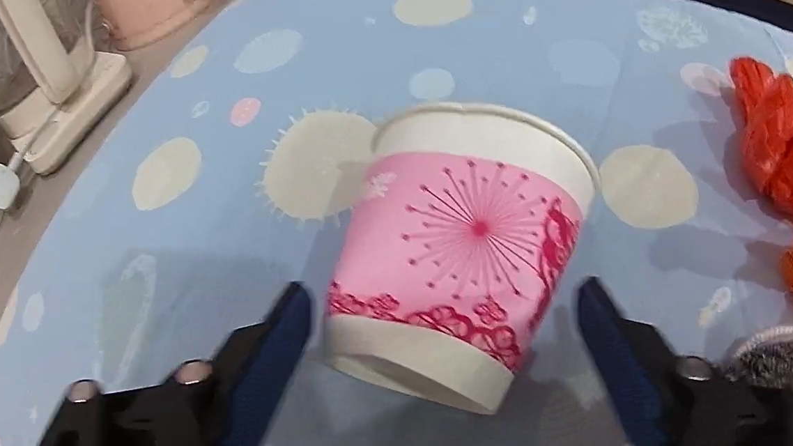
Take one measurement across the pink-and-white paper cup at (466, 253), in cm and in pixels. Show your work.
Physical size ≈ 6.2 cm
Edge pixels: (351, 219), (557, 280)
Apparent size = sqrt((557 - 351)^2 + (280 - 219)^2) = 215 px
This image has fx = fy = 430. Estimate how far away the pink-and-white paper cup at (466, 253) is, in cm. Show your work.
Depth = focal length * physical size / apparent size = 430 * 6.2 / 215 = 12.4 cm
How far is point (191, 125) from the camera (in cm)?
22.0
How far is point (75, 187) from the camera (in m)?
0.200
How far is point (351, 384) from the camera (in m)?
0.130
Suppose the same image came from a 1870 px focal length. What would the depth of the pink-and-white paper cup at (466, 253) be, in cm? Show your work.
Depth = focal length * physical size / apparent size = 1870 * 6.2 / 215 = 53.9 cm
